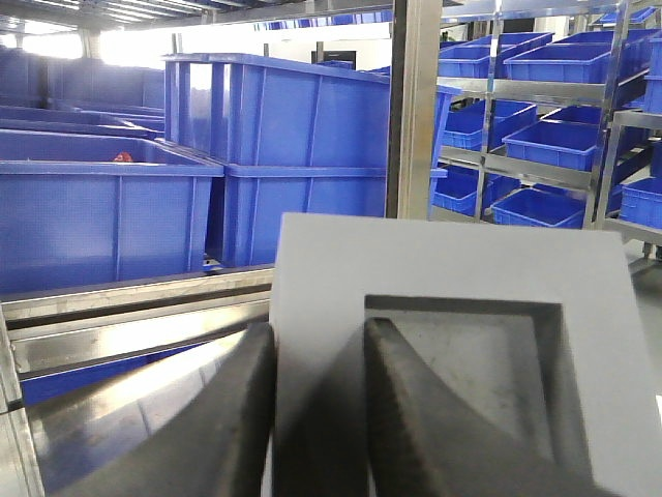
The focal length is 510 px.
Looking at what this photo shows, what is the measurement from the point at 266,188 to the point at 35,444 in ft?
1.458

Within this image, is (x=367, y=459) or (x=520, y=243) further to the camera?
(x=520, y=243)

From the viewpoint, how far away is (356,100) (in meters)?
0.847

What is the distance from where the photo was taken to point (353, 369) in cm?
12.5

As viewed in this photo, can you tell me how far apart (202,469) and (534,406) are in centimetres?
10.4

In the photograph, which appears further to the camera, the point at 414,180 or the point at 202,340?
the point at 414,180

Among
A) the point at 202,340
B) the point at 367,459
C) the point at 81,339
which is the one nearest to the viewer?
the point at 367,459

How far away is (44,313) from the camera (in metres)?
0.606

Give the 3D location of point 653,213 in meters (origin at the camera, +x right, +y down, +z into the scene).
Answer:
(1.499, -0.069, 2.303)

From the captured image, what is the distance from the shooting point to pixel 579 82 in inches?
94.74

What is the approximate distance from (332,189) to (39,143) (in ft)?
1.787

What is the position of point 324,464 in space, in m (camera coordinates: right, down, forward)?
(0.001, 0.049, 0.108)

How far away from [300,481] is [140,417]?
491 mm

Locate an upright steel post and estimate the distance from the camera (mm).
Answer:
(413, 105), 790 mm

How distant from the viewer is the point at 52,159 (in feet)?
3.117

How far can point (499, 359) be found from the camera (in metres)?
0.140

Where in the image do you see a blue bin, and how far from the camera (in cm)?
(104, 223), 67.0 cm

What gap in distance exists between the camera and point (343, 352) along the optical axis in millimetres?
126

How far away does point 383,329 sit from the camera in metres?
0.112
